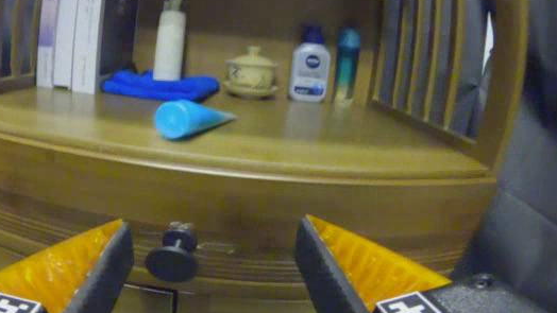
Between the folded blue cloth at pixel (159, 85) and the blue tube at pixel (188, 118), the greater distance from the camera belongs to the folded blue cloth.
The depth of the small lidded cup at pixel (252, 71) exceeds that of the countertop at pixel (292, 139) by 167 millimeters.
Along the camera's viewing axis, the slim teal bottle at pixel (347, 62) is 559 millimeters out.
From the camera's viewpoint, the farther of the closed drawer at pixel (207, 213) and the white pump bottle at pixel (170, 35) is the white pump bottle.
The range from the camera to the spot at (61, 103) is 324 millimeters.
